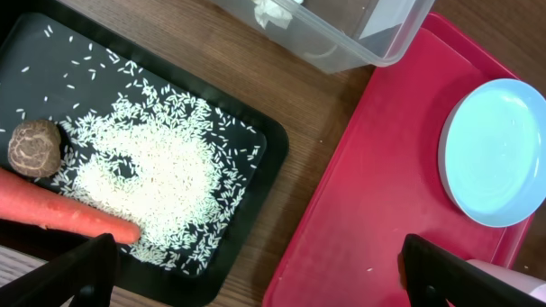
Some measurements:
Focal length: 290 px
Measured from the gripper fingertips, where does the carrot sit? Use cm and the camera axes x forward, y right, z up, and give x, y, z.
(12.9, -19.4, -0.8)
